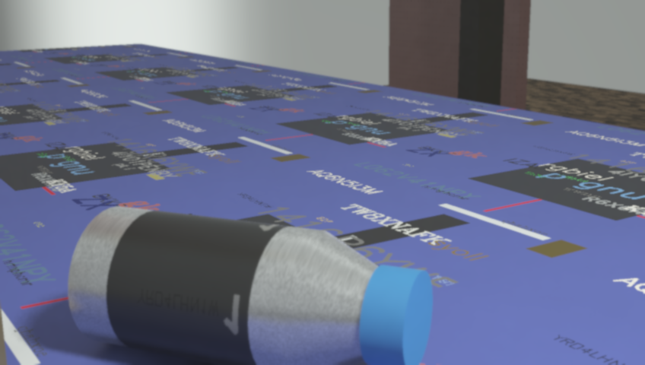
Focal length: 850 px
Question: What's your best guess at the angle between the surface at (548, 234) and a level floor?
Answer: About 0 degrees.

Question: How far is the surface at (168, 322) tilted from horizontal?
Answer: About 83 degrees.

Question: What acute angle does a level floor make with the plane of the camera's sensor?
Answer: About 76 degrees.

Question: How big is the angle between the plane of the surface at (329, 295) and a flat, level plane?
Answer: About 58 degrees.

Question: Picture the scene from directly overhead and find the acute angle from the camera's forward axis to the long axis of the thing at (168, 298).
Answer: About 67 degrees.

